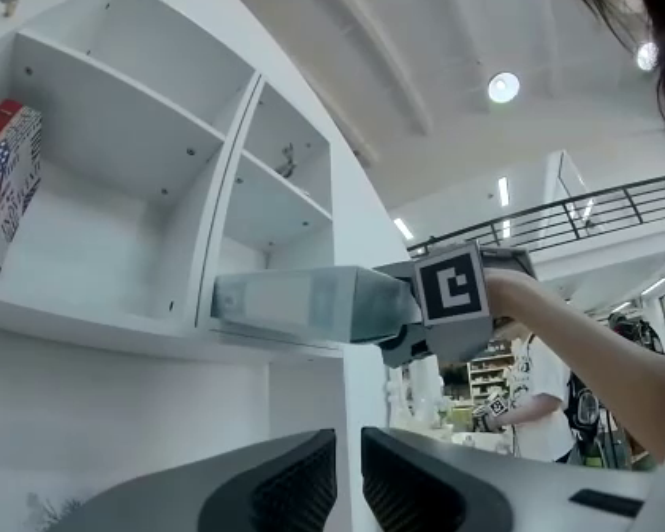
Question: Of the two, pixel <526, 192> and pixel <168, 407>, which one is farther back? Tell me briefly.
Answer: Pixel <526, 192>, I'd say.

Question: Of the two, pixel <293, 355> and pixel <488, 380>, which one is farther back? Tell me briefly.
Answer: Pixel <488, 380>, I'd say.

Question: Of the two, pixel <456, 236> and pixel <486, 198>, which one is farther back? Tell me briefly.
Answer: Pixel <486, 198>, I'd say.

